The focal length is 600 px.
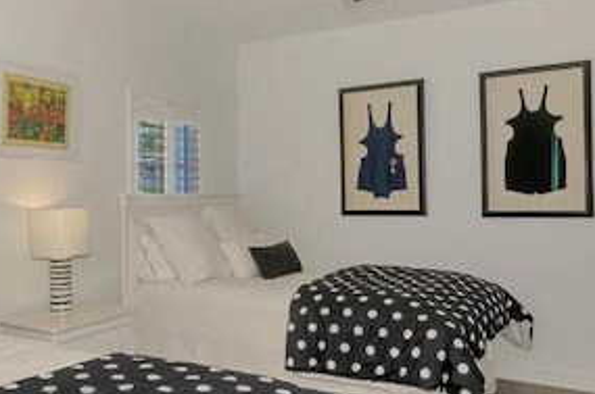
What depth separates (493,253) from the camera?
4.41 m

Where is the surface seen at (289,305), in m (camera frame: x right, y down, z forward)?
(-0.06, 0.57, 3.19)

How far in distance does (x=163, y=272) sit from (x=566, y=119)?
2.77 metres

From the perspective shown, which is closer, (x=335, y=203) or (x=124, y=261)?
(x=124, y=261)

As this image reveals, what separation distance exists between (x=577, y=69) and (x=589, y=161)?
0.59m

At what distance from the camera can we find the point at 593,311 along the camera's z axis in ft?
13.7

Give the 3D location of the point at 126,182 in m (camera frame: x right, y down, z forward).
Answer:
(-1.15, -0.10, 3.90)

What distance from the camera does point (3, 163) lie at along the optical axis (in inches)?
117

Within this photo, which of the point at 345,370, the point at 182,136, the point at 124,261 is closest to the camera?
the point at 345,370

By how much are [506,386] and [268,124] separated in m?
2.63

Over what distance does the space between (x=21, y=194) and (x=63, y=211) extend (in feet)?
1.01

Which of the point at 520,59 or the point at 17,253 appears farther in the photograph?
the point at 520,59

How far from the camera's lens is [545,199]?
14.0 feet

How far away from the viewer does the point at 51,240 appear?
9.71ft

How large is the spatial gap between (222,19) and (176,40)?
374 mm

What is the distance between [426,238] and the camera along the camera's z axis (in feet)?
15.1

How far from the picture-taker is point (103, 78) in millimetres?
3724

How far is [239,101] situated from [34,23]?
2.25 m

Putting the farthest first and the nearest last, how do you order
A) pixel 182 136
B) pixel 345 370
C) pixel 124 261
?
pixel 182 136
pixel 124 261
pixel 345 370

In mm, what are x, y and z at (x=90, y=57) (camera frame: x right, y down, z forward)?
(-1295, -873, 3617)

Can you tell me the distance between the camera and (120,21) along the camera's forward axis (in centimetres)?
386

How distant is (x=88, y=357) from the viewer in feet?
6.38

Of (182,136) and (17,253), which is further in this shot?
(182,136)
